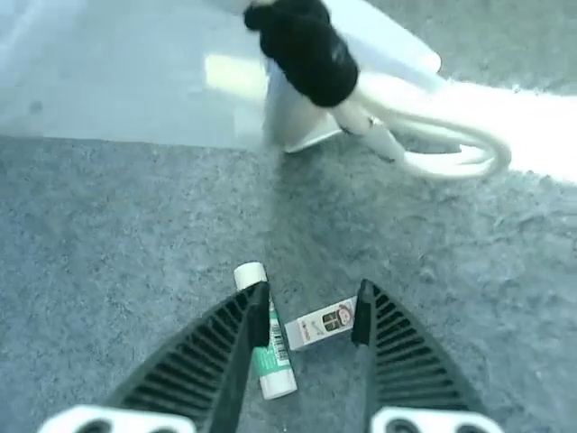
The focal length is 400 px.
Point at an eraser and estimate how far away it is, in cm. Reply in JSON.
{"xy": [323, 323], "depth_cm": 22.8}
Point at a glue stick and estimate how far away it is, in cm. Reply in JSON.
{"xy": [274, 363], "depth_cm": 23.2}
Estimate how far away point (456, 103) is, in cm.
26.4
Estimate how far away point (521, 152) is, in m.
0.234
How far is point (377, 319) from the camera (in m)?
0.107
